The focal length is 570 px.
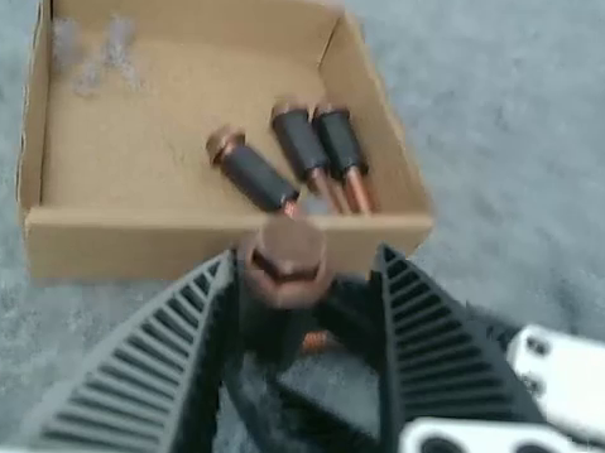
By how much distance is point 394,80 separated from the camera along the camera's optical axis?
32.7 cm

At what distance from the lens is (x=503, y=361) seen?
3.66 inches

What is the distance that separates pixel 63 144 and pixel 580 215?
251 mm

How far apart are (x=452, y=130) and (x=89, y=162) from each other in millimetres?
188

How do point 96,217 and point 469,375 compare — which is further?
point 96,217

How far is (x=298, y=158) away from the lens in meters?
0.26

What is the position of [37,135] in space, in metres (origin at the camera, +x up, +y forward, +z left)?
(0.036, 0.225, 0.105)

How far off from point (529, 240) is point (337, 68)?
5.14 inches

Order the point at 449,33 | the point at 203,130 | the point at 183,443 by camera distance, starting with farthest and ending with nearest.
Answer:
the point at 449,33
the point at 203,130
the point at 183,443

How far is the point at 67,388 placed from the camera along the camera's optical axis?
88 millimetres

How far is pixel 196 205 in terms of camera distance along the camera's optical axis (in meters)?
0.24

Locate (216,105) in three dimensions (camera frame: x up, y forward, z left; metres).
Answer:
(0.060, 0.279, 0.042)

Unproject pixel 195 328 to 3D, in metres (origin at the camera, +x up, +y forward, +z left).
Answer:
(-0.019, 0.106, 0.020)

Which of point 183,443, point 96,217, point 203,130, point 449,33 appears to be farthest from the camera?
point 449,33

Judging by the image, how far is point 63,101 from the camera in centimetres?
25.6

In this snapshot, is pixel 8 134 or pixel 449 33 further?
pixel 449 33

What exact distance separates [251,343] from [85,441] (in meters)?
0.06

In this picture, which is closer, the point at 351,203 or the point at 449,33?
the point at 351,203

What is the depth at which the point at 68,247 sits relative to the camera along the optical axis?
0.19 m

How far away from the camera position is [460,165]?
0.29m

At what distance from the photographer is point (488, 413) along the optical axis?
0.08 meters

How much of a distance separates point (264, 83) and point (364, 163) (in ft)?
0.26

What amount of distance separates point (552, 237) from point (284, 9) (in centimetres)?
17.7
